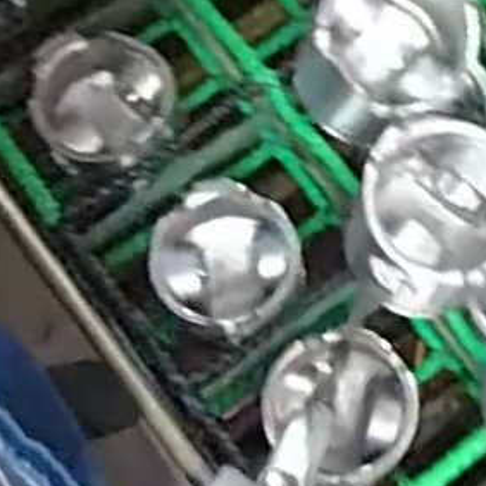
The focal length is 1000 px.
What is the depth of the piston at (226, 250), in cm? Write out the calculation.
Opposite edges: (169, 311), (281, 206)
Real span ≈ 9.8 cm
Apparent span = √((281 - 169)² + (311 - 206)²) = 154 px
Depth = focal length × real span / apparent span = 1000 × 9.8 / 154 = 63.6 cm
